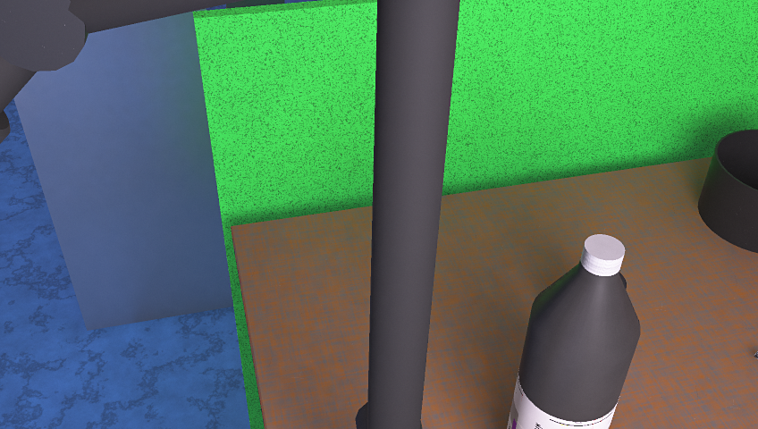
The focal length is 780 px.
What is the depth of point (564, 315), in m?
0.608
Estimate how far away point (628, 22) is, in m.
1.103
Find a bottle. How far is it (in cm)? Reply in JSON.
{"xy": [577, 345], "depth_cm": 60.4}
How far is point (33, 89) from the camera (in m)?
1.703
